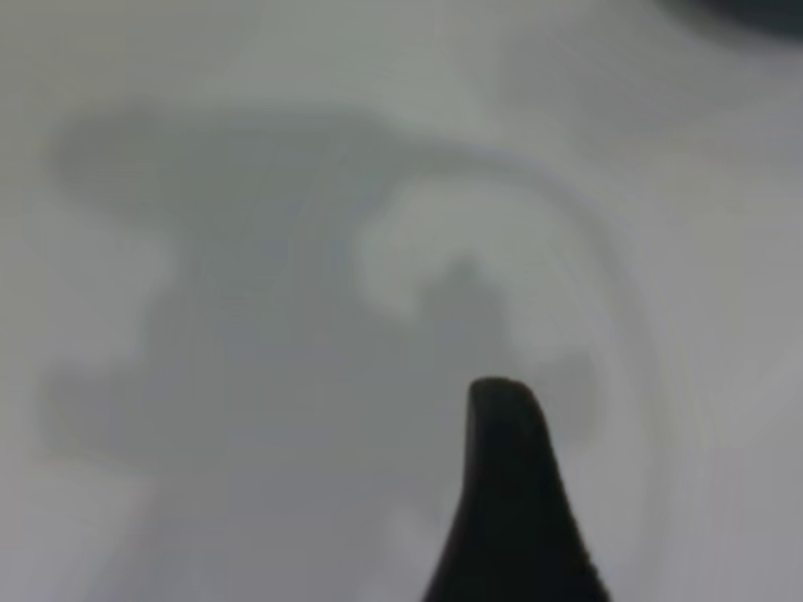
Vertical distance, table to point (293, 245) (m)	0.000
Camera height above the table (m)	0.303
